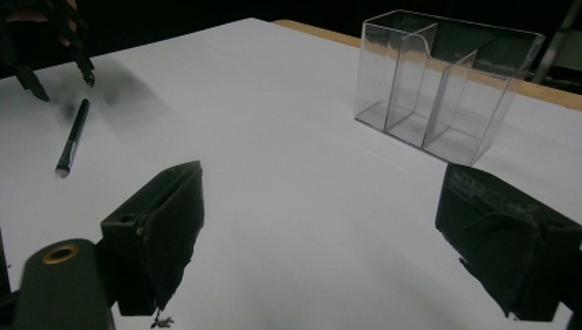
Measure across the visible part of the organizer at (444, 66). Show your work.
True size ~ 12.4 cm
Edges: (432, 155), (455, 19)
Apparent size = sqrt((455 - 432)**2 + (155 - 19)**2) = 138 px
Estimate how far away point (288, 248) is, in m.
0.208
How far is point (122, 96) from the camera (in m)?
0.397
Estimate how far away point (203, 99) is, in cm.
38.2
